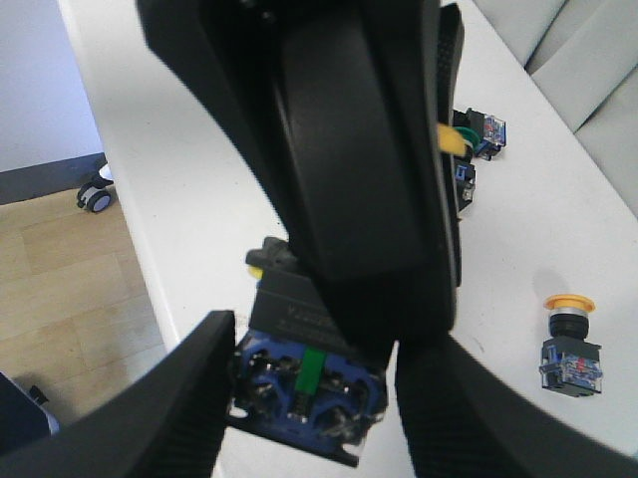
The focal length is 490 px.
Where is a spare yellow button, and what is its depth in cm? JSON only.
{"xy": [568, 339], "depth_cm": 39.3}
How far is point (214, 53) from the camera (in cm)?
7.5
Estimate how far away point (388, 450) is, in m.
0.08
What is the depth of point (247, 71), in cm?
7.8
